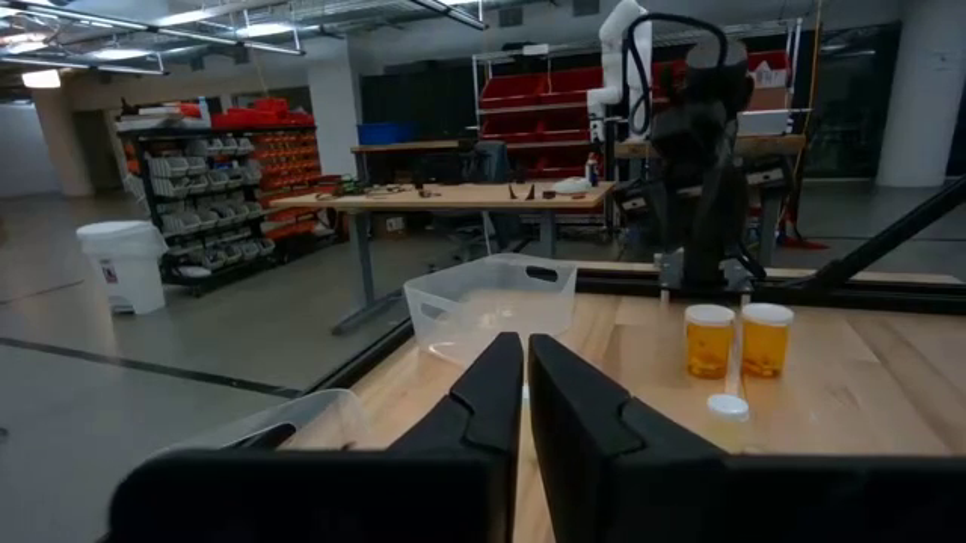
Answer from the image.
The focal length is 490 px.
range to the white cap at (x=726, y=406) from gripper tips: 41.4 centimeters
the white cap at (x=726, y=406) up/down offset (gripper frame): 21.1 centimeters down
